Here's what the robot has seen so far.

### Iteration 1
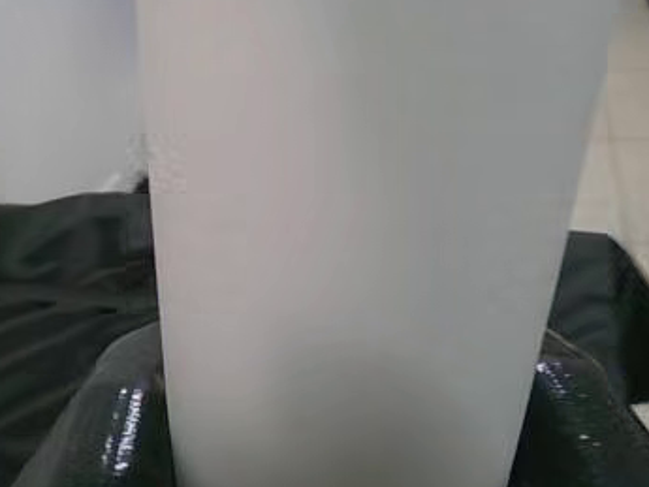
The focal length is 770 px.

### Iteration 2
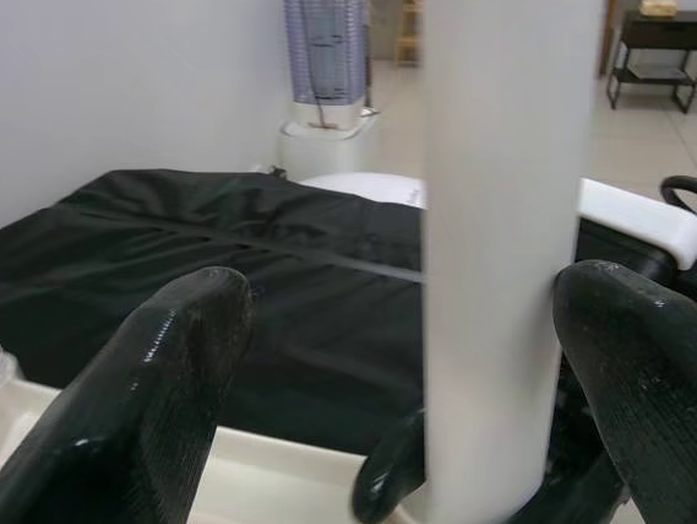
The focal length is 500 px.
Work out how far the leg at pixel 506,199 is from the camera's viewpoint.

around 96 mm

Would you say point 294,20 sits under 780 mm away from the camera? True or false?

false

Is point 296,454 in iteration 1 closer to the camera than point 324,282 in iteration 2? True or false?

true

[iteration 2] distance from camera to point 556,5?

around 82 mm

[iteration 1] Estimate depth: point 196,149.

around 56 mm

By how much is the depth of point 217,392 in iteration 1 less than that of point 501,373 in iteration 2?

45 mm

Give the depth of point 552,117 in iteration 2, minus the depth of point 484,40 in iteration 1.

37 mm

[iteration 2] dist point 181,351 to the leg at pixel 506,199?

around 64 mm

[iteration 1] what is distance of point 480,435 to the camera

around 63 mm

